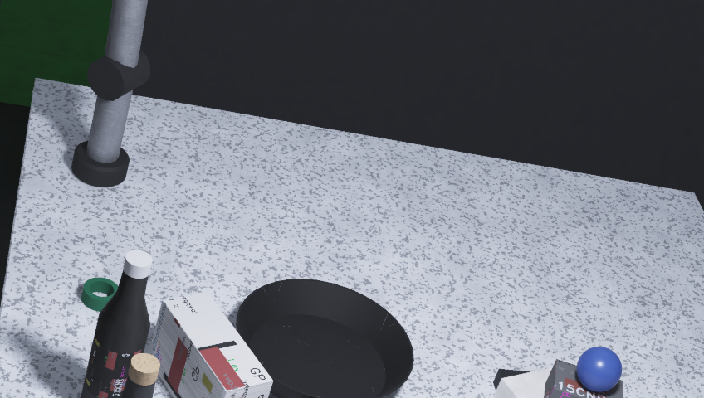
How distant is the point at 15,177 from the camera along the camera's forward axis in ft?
10.898

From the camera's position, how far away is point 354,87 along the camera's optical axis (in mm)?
4103

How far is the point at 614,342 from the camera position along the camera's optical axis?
2104mm

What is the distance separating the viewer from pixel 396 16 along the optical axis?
4.557 m

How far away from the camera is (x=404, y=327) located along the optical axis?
78.70 inches

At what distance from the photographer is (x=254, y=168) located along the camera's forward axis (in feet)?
7.303

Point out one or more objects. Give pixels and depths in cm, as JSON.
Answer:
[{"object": "ball", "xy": [598, 369], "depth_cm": 177.1}]

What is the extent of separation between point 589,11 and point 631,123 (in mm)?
755

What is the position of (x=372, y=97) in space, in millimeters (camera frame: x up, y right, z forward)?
(291, 58, 4084)

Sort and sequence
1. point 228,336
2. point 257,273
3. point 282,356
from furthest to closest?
point 257,273
point 282,356
point 228,336

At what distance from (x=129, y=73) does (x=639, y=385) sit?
0.845m

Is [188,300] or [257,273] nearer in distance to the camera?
[188,300]

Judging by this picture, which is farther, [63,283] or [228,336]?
[63,283]

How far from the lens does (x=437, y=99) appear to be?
4175mm

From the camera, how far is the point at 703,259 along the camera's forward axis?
236.5 cm

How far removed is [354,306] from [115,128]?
42.9 cm

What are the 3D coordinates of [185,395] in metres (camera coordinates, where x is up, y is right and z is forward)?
(-0.239, -0.202, 1.733)

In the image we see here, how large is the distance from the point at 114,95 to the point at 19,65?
1.596 m
